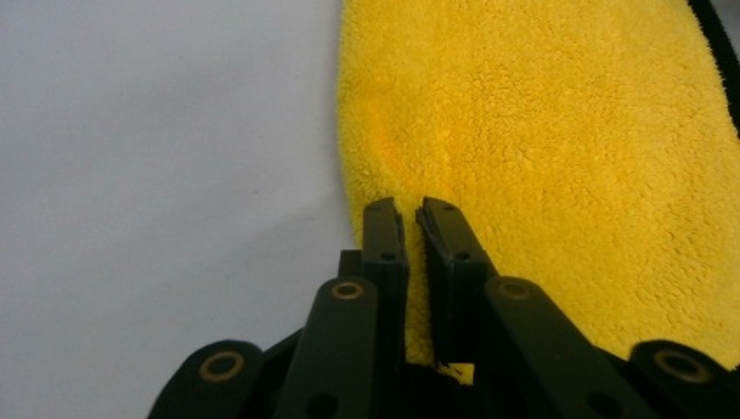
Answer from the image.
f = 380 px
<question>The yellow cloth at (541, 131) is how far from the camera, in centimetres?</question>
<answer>Roughly 12.1 cm from the viewpoint.</answer>
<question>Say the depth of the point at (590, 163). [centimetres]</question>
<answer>11.8 cm from the camera.</answer>
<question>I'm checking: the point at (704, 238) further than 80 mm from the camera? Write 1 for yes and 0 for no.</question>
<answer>1</answer>
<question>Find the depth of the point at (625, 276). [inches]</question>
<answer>4.0 in, roughly.</answer>
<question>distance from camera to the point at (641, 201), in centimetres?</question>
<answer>It's roughly 11.4 cm from the lens.</answer>
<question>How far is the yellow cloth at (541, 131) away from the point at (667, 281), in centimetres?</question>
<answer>About 5.5 cm apart.</answer>
